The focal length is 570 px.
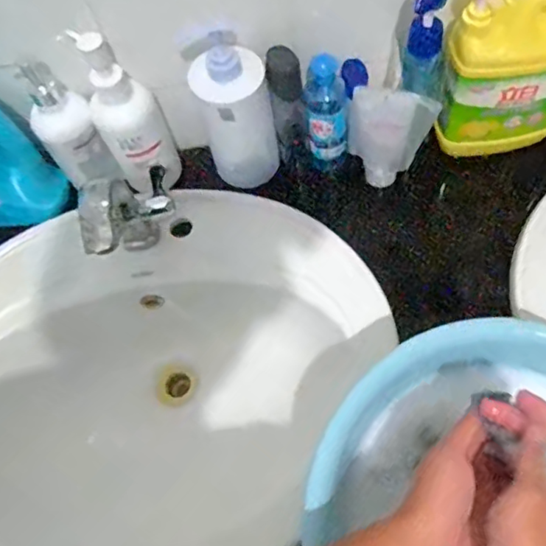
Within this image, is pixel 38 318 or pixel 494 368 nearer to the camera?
pixel 494 368

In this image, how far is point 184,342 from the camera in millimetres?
762

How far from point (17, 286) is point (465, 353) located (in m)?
0.51

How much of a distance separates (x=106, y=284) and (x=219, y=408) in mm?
203

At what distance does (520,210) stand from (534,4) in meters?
0.28

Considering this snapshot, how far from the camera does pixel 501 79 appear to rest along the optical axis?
592mm

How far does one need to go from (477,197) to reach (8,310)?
0.60 m

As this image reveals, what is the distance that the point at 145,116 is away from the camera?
0.63 m

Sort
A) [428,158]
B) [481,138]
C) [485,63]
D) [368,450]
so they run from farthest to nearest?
[428,158]
[481,138]
[485,63]
[368,450]

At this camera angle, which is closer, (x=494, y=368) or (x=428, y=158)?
(x=494, y=368)

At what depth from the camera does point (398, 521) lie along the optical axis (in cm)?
38.5

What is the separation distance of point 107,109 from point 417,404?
0.45m

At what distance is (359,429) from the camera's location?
511 mm

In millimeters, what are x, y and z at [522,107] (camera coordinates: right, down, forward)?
(287, -189, 623)

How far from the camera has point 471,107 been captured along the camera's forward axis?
621 millimetres

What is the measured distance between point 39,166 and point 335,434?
46.7 centimetres

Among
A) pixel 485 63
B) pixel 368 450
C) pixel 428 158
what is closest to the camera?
pixel 368 450

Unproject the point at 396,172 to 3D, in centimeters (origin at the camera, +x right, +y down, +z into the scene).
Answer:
(15.3, -12.5, 68.6)

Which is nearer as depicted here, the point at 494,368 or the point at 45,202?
the point at 494,368

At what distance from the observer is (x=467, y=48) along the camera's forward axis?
0.57m

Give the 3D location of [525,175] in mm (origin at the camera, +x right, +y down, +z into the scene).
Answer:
(333, -129, 718)

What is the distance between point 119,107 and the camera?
2.052 ft

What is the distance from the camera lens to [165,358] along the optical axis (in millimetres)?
764
